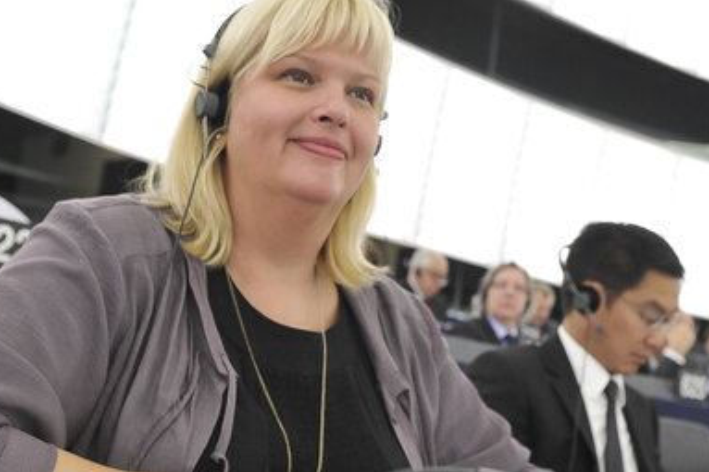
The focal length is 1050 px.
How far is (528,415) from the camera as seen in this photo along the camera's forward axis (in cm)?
239

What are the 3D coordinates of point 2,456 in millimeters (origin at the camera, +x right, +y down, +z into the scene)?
(-302, 192, 944)

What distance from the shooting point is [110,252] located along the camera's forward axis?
1203 millimetres

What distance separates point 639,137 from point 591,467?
9800 mm

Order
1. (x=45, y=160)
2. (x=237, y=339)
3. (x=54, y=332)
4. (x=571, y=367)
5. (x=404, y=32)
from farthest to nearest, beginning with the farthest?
(x=404, y=32)
(x=45, y=160)
(x=571, y=367)
(x=237, y=339)
(x=54, y=332)

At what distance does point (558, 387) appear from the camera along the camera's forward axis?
7.99 feet

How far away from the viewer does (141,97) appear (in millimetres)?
7460

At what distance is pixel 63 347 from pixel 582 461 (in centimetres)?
158

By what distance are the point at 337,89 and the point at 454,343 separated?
114 inches

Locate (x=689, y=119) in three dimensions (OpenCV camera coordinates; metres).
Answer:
(3.92, -1.37, 12.06)

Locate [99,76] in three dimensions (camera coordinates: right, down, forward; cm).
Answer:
(-166, -104, 722)

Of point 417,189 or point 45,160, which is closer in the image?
point 45,160

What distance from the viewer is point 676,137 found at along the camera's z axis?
11975 millimetres

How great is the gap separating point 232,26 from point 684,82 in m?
11.3

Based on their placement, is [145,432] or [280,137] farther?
[280,137]

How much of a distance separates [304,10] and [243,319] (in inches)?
15.7

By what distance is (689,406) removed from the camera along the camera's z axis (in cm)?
445

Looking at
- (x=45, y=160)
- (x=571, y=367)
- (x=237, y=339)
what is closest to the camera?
(x=237, y=339)

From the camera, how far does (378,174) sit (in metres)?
1.64

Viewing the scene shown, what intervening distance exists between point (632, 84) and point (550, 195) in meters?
1.73

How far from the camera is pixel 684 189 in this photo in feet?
39.8

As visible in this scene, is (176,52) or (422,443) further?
(176,52)

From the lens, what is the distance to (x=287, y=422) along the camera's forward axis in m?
1.26
